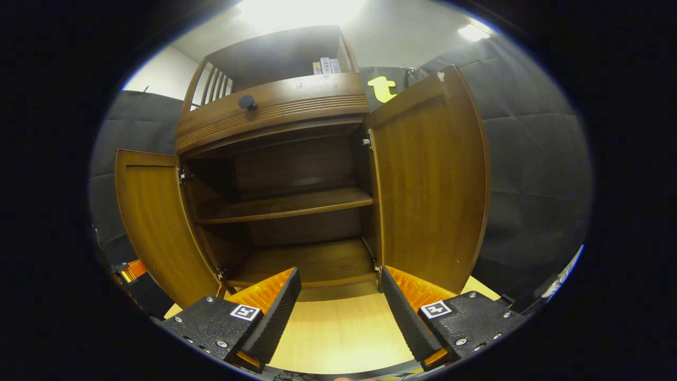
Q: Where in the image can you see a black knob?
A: [247, 101]
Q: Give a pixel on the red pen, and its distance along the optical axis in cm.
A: Not in frame.
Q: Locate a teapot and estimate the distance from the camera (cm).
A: Not in view.
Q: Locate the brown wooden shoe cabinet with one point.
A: [275, 114]
